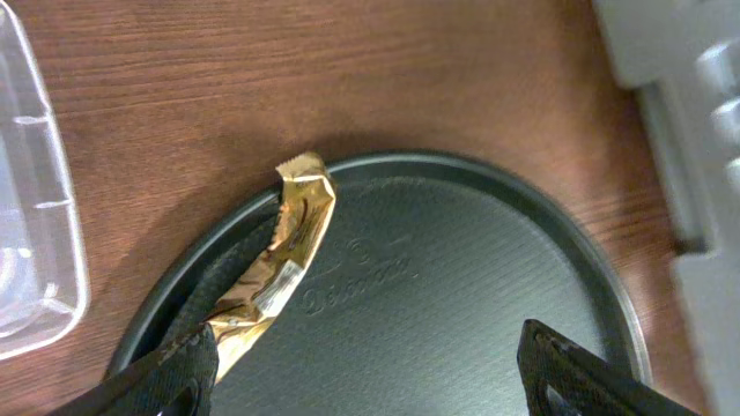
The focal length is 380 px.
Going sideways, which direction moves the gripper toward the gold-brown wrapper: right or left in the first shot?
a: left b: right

a

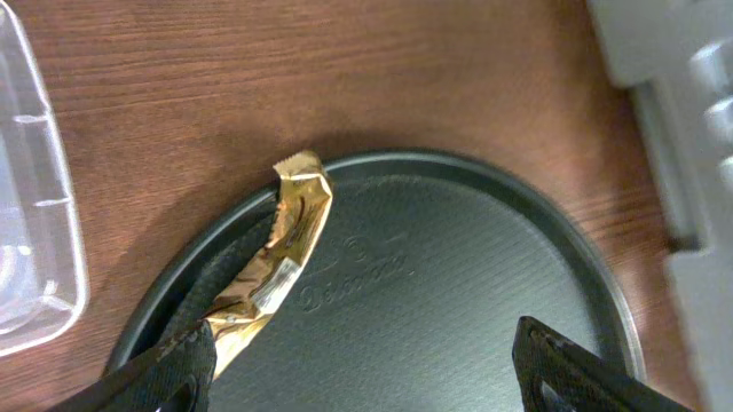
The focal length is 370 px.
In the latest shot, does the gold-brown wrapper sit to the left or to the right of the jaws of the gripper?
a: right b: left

b

